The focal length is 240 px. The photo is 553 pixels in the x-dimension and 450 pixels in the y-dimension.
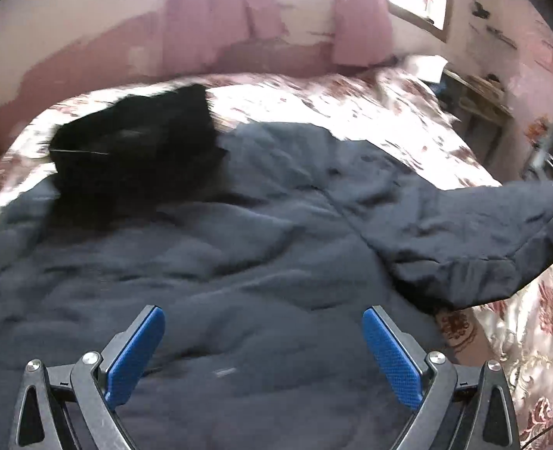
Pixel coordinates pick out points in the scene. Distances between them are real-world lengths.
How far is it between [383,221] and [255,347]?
164 millimetres

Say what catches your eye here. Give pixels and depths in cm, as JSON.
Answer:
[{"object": "bed", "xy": [344, 102], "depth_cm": 69.0}, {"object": "coat", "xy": [199, 264], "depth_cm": 20.2}, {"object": "black furry hood", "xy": [132, 152], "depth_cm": 22.4}]

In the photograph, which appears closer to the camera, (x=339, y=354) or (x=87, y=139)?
(x=339, y=354)

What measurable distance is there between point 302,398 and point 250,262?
0.12m

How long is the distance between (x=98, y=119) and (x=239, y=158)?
19.4 centimetres

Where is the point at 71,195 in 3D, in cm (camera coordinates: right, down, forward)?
(-24.9, -4.1, 20.7)

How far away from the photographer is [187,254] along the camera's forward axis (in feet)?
0.69

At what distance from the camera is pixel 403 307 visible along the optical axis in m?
0.17

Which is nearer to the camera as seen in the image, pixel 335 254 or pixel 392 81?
pixel 335 254

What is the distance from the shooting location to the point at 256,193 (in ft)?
0.81

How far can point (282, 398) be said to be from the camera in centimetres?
13.0

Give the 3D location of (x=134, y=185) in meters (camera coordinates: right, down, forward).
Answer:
(-0.161, -0.047, 0.235)

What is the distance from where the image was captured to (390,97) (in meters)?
0.74

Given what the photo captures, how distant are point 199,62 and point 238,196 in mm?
794

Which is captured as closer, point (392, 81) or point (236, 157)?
point (236, 157)

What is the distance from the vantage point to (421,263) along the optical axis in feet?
0.61

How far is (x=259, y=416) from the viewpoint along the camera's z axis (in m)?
0.12

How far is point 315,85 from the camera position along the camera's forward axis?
0.76 m
